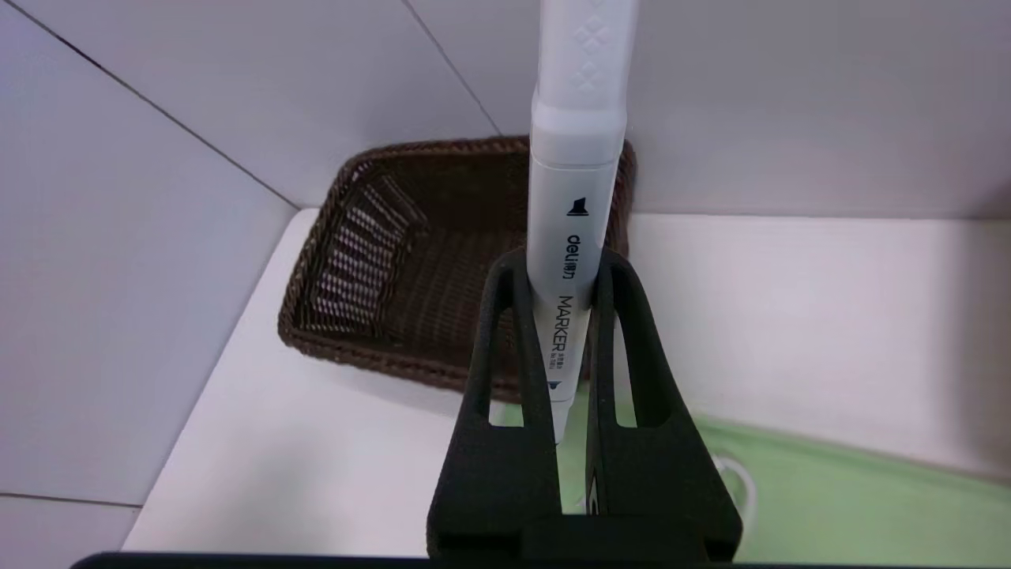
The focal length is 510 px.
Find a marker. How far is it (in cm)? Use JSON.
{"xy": [588, 28], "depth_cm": 7.8}
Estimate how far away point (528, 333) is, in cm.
9.9
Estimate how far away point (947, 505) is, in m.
0.270
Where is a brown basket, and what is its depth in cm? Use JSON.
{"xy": [422, 214], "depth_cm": 53.1}
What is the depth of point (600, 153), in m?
0.091
